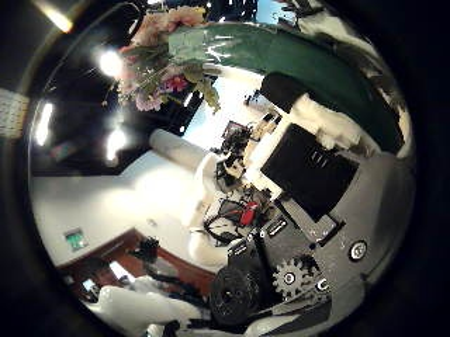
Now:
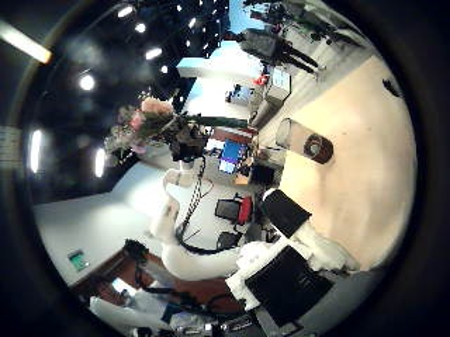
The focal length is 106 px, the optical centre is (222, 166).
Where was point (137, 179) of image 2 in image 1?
[147, 166]
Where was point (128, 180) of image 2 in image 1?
[139, 167]
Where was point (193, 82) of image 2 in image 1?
[214, 80]
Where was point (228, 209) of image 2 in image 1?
[231, 210]
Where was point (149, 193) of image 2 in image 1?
[158, 182]
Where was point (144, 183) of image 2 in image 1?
[154, 172]
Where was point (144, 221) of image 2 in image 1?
[149, 209]
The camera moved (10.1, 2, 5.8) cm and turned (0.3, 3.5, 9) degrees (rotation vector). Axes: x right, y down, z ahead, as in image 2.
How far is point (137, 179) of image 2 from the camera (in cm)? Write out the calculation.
Same point in image 1: (147, 166)
Lens distortion: too large to triangulate
Depth by eye ≈ 221.8 cm
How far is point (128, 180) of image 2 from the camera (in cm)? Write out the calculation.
Same point in image 1: (139, 167)
Lens distortion: too large to triangulate
Depth by eye ≈ 209.3 cm
